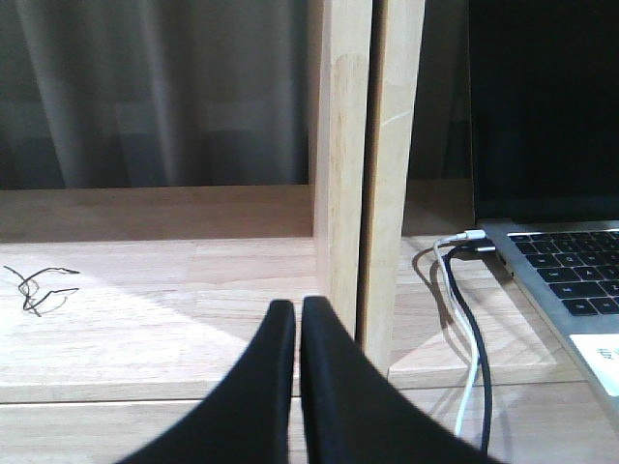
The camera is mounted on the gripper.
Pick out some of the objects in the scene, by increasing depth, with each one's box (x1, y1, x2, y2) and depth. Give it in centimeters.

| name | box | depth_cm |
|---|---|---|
| light wooden board | [310, 0, 372, 334] | 21.5 |
| light wooden board | [357, 0, 425, 373] | 22.1 |
| black cable | [443, 245, 492, 454] | 31.4 |
| light wooden board | [0, 398, 307, 464] | 32.4 |
| light wooden board | [389, 236, 582, 388] | 33.0 |
| light wooden board | [403, 382, 619, 464] | 33.3 |
| light wooden board | [0, 187, 317, 403] | 39.4 |
| silver laptop | [468, 0, 619, 418] | 45.0 |

